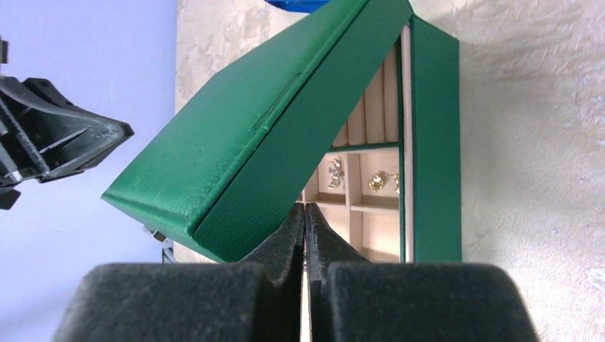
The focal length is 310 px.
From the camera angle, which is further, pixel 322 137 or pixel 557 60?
pixel 557 60

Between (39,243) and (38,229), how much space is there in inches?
1.15

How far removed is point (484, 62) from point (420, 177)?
0.307 ft

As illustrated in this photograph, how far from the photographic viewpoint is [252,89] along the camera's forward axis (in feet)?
0.579

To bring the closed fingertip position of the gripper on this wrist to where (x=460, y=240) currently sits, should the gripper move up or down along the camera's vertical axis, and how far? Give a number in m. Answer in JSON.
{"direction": "down", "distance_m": 0.030}

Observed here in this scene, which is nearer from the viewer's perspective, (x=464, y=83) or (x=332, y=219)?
(x=464, y=83)

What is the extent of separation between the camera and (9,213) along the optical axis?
0.597m

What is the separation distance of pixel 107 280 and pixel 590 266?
0.728 feet

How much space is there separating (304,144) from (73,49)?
72.1 cm

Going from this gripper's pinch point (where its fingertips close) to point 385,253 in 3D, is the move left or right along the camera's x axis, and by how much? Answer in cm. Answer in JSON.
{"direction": "right", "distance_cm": 5.6}

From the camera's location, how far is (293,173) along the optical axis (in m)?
0.133

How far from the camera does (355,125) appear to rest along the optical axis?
219 millimetres

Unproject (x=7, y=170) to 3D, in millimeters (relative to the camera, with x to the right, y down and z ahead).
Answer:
(-276, -5, 281)

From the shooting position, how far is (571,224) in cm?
17.1

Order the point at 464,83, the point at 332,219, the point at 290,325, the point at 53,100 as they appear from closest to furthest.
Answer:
1. the point at 290,325
2. the point at 464,83
3. the point at 332,219
4. the point at 53,100

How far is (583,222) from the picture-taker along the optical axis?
0.548 feet

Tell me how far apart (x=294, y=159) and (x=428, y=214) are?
101 mm

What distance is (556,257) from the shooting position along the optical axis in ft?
0.580

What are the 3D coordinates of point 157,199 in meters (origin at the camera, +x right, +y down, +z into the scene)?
(-0.074, 0.012, 0.150)

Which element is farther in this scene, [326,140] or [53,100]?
[53,100]

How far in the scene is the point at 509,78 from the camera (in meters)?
0.192

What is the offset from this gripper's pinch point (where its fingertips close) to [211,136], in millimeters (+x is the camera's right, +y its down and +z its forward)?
(-50, -36, 16)

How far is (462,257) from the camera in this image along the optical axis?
218 millimetres

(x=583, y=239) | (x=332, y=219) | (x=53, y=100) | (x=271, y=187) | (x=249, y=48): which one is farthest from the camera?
(x=249, y=48)

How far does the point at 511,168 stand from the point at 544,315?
0.089m

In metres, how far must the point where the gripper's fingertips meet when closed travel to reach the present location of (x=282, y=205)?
0.023

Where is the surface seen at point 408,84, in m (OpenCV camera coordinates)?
(0.058, -0.053, 0.179)
